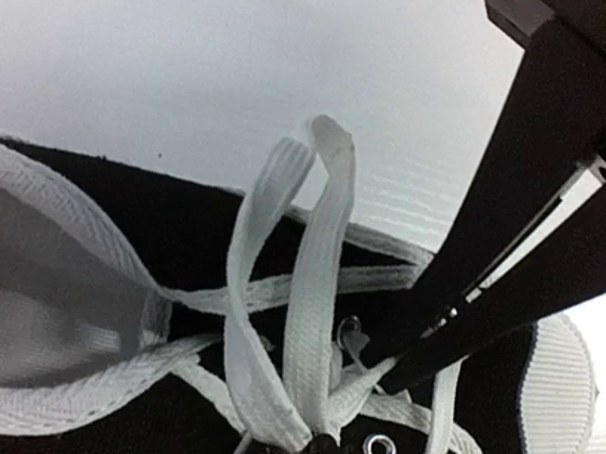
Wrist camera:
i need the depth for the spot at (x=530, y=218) Around 8.3 cm.
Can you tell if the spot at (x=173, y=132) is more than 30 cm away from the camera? No.
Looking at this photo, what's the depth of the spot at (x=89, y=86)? 16.1 cm or so.
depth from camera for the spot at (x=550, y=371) Its depth is about 14.7 cm.
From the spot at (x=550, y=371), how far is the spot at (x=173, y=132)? It comes to 15.0 cm.
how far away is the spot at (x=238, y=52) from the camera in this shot About 19.2 cm.
